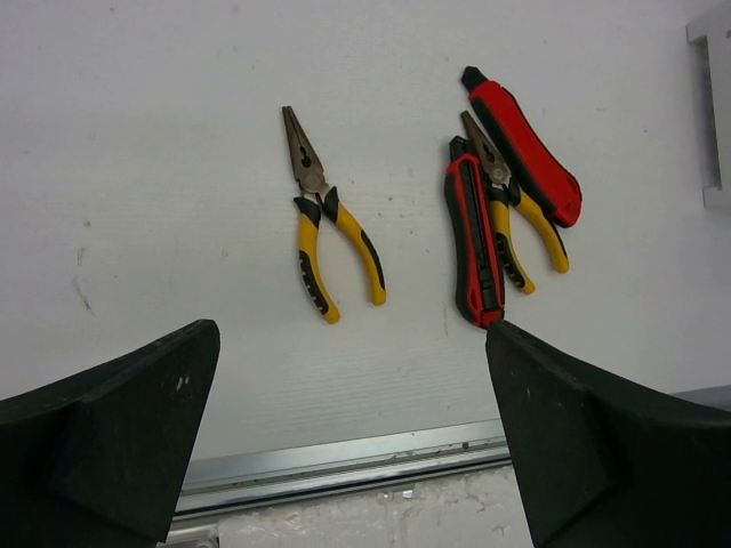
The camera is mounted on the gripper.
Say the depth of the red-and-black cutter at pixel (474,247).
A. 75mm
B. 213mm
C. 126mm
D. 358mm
D.
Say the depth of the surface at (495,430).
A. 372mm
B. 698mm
A.
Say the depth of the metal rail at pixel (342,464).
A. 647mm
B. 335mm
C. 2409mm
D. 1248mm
B.
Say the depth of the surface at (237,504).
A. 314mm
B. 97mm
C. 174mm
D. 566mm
A.
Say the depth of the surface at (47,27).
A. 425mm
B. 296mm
B.
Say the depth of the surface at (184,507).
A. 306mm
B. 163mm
A.
